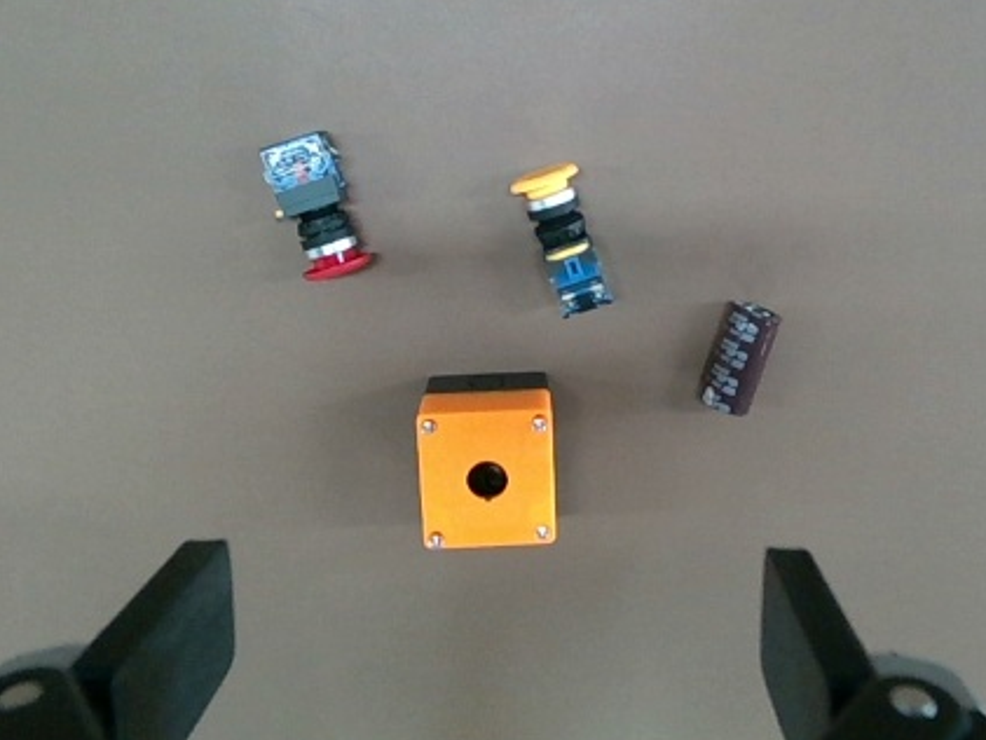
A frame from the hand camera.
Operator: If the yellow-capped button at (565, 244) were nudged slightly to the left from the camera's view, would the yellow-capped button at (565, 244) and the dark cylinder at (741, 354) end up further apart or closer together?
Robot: further apart
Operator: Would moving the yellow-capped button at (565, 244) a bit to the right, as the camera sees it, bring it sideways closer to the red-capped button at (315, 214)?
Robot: no
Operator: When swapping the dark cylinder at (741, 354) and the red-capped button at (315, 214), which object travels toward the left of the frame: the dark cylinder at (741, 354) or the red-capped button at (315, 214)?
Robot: the dark cylinder
